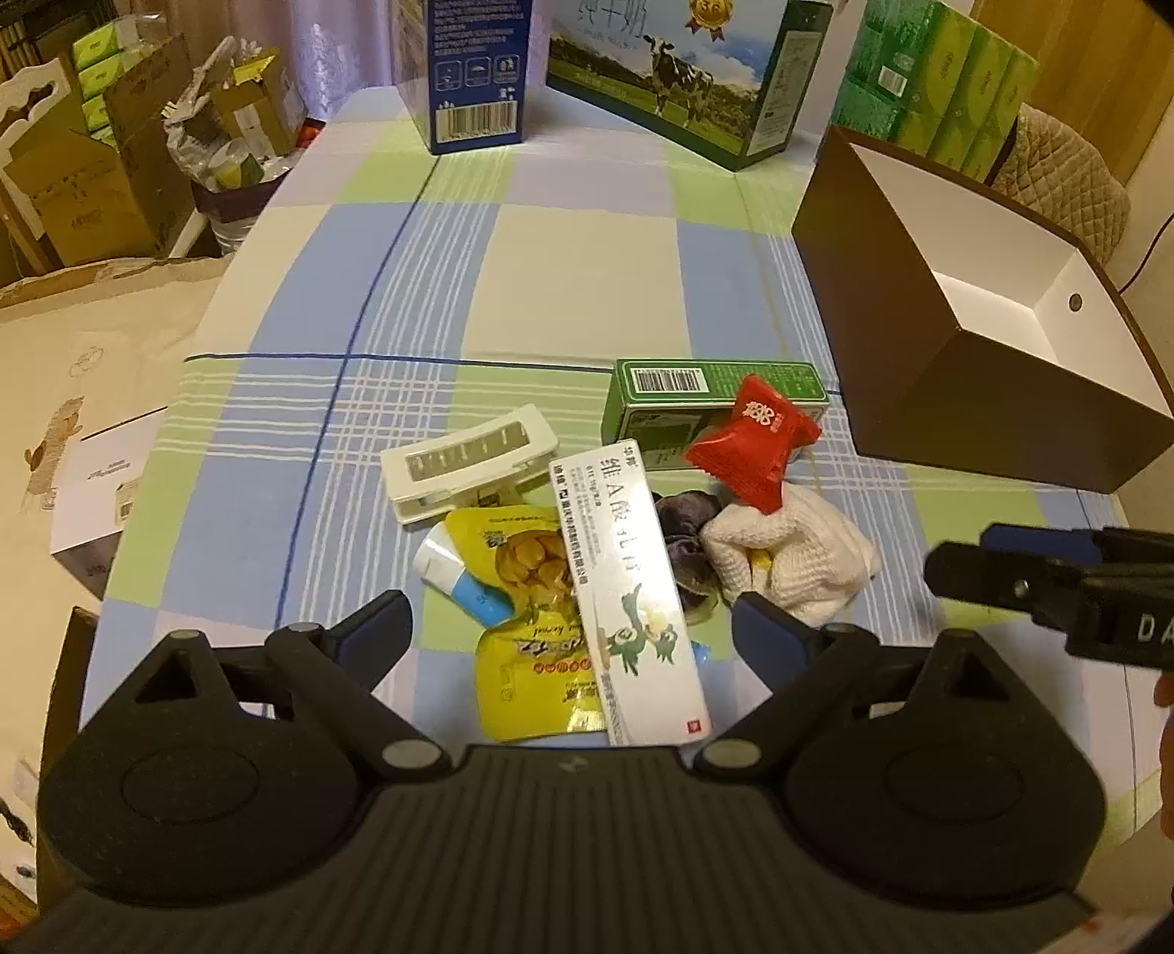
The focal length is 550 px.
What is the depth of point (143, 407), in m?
0.593
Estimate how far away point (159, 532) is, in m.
0.244
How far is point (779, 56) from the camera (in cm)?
37.6
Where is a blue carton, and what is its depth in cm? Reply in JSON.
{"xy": [458, 57], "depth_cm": 36.7}
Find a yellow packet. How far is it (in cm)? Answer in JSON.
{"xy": [511, 548], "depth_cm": 22.8}
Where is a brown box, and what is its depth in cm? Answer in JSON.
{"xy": [988, 349], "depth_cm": 22.5}
